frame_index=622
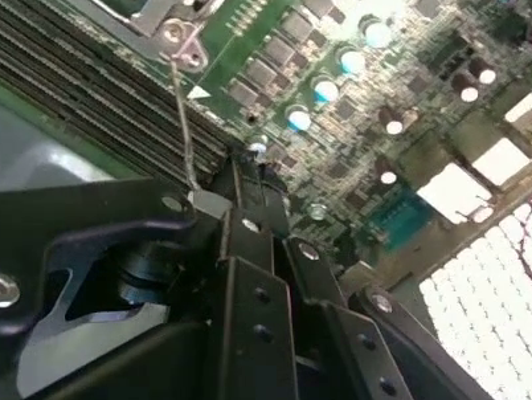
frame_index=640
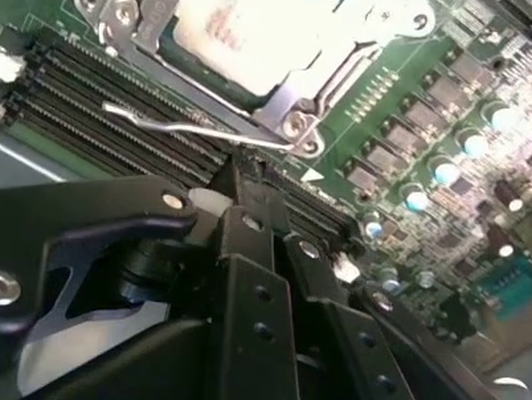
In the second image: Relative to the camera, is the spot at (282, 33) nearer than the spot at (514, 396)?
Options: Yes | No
Yes

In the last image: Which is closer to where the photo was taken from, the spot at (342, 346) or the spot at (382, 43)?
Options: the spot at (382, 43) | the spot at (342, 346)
the spot at (342, 346)

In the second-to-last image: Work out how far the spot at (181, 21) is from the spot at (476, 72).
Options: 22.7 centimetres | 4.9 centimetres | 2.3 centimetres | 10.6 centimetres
10.6 centimetres

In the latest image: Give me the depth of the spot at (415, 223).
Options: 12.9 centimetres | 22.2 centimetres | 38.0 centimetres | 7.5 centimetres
22.2 centimetres

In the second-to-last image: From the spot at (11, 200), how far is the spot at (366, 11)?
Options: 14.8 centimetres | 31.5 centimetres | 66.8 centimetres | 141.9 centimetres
14.8 centimetres

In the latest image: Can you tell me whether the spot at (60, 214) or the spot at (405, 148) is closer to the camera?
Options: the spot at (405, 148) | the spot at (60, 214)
the spot at (60, 214)

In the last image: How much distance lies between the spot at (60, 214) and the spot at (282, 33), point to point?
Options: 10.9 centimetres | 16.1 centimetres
10.9 centimetres

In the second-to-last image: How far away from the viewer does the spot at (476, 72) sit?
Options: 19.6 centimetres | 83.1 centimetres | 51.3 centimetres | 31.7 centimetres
19.6 centimetres

